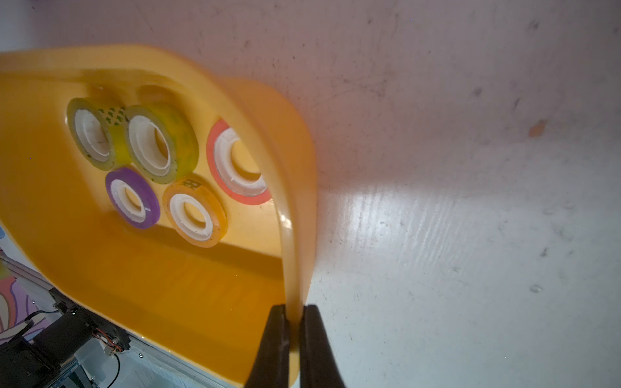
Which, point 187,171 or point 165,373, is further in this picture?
point 165,373

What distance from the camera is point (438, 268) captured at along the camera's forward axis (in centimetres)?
13.0

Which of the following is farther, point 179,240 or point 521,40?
point 179,240

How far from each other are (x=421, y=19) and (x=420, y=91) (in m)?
0.025

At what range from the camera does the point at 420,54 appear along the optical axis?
9.2 centimetres

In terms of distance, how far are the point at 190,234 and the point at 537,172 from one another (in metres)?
0.214

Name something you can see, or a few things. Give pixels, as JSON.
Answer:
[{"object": "purple roll", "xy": [131, 174]}]

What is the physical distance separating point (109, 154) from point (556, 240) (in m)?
0.274

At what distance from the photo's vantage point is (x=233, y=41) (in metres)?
0.113

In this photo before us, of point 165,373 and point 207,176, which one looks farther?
point 165,373

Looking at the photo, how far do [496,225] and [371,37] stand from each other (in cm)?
10.0

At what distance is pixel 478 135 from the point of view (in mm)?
98

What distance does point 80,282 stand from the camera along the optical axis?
0.175 metres

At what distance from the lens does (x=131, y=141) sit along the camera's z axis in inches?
5.85

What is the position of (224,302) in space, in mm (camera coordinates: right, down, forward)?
(-65, 76, 161)

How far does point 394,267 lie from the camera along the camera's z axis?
13.9 centimetres

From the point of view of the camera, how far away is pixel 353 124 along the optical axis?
112 millimetres

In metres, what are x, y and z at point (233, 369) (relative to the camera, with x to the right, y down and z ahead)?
(-0.046, 0.097, 0.129)
